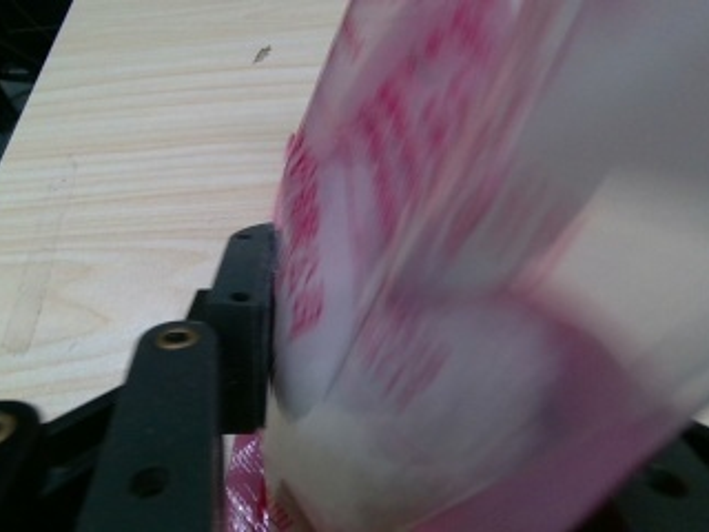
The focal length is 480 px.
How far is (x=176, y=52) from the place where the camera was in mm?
234

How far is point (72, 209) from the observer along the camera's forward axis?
17.2cm

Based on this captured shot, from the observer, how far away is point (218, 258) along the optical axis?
0.525 ft

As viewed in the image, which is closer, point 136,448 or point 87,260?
point 136,448

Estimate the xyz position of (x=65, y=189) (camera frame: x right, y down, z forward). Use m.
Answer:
(-0.113, -0.030, 0.178)

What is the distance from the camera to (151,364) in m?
0.066

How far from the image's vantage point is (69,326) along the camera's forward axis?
14.4 cm

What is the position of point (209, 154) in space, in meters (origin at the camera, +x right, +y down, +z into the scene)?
(-0.059, -0.045, 0.190)

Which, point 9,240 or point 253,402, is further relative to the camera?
point 9,240

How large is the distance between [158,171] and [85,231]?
0.037 meters

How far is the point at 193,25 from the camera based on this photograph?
0.819 ft

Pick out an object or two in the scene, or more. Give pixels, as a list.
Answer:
- blurred pouch (506,275)

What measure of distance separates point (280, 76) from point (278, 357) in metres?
0.175

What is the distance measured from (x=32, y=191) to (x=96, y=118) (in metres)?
0.047

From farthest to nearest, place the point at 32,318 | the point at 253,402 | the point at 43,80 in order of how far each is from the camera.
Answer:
the point at 43,80, the point at 32,318, the point at 253,402

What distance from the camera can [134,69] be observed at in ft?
0.741

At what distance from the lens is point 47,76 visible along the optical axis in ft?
0.737

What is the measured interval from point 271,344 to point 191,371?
2.1cm
